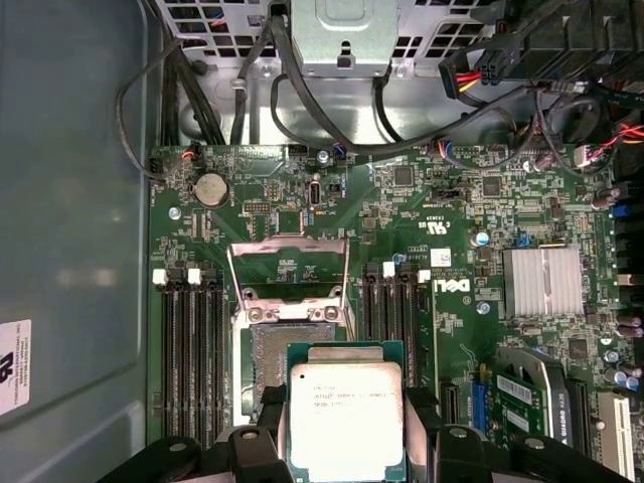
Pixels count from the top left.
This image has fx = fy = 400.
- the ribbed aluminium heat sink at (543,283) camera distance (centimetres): 24.5
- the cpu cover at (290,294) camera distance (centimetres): 25.0
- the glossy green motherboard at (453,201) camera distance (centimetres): 25.9
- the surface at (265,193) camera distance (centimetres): 25.5
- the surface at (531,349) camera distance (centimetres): 20.8
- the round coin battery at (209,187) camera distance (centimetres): 24.9
